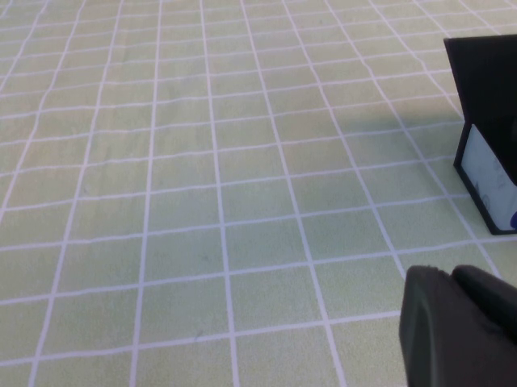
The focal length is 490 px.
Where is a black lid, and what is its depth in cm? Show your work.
Position in the image: (483, 62)
Edges: (480, 37), (485, 120)
Span in pixels = √((485 - 480)² + (120 - 37)²) = 83 px
True span ≈ 5.3 cm
Depth = focal length × true span / span in pixels = 490 × 5.3 / 83 = 31.3 cm
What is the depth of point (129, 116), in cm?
43.9
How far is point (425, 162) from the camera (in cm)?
36.4
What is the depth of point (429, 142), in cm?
38.1
